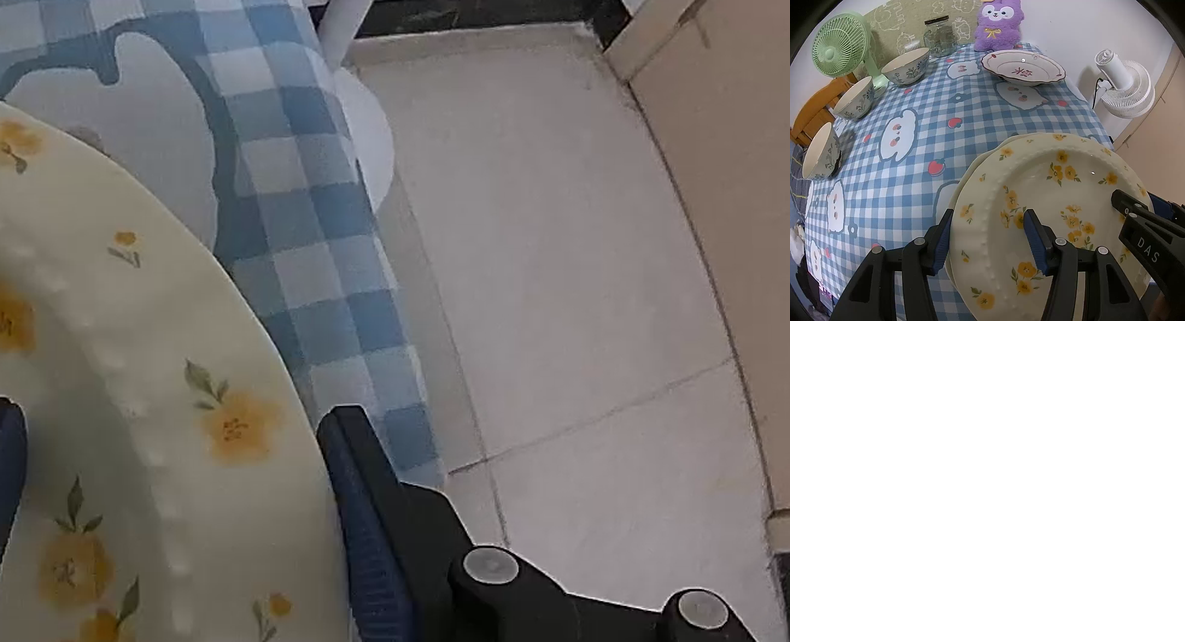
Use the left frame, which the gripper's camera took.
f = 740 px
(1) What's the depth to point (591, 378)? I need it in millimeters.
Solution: 1075 mm.
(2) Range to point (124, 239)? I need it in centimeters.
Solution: It's 11 cm away.
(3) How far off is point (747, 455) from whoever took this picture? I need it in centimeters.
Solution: Approximately 114 cm.
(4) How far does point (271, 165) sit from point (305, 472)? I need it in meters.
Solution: 0.10 m or so.
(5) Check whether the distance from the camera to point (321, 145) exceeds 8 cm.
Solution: yes
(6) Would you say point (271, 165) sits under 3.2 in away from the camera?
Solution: no
